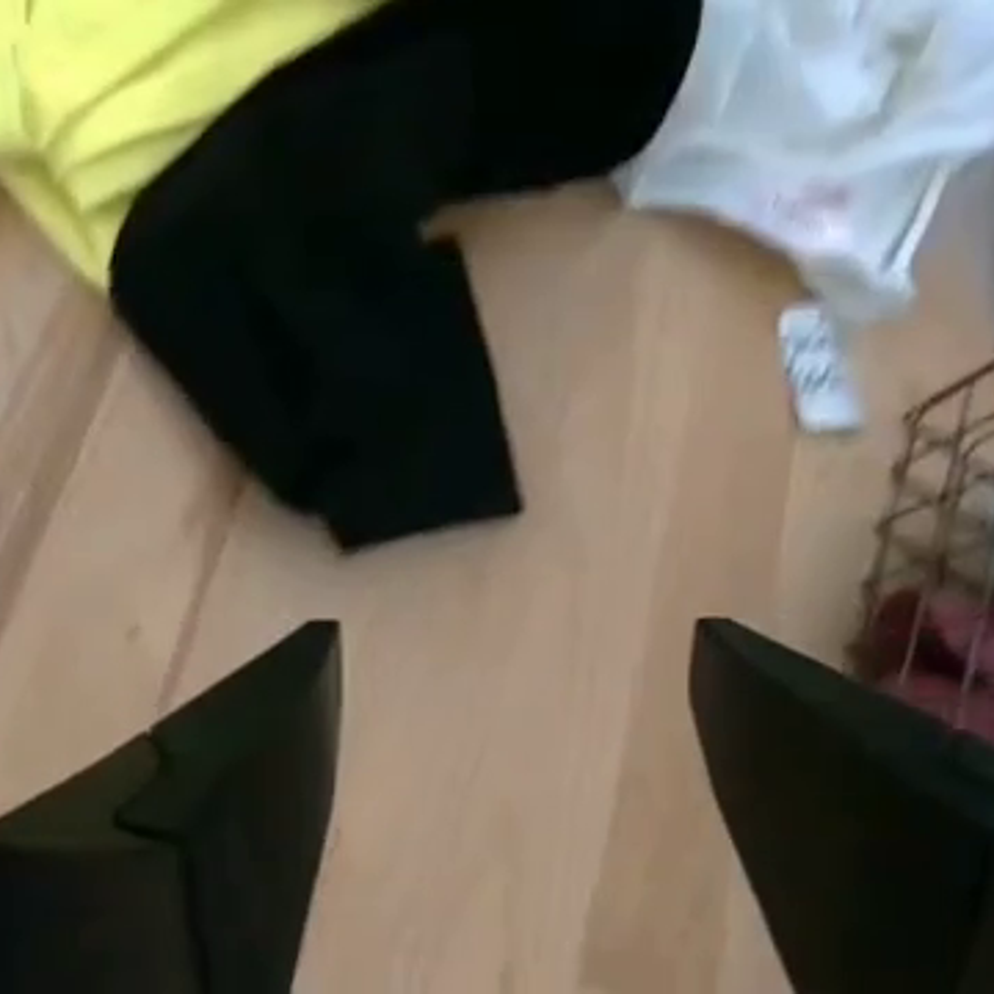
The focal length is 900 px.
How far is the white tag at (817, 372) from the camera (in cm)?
36.0
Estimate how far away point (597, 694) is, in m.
0.289
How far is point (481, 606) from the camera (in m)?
0.283
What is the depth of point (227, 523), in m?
0.263
